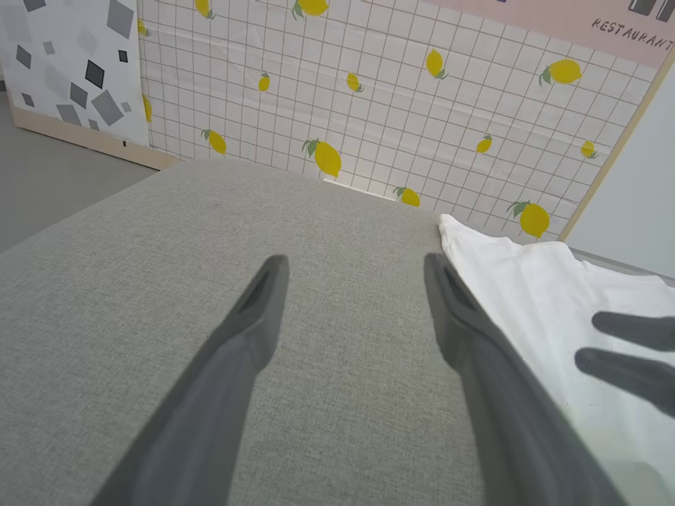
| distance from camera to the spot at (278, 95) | 88.6 centimetres. |
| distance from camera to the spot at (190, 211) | 34.4 centimetres. |
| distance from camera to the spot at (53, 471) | 16.0 centimetres. |
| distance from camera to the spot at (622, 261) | 106.4 centimetres. |
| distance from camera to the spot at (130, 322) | 22.7 centimetres. |
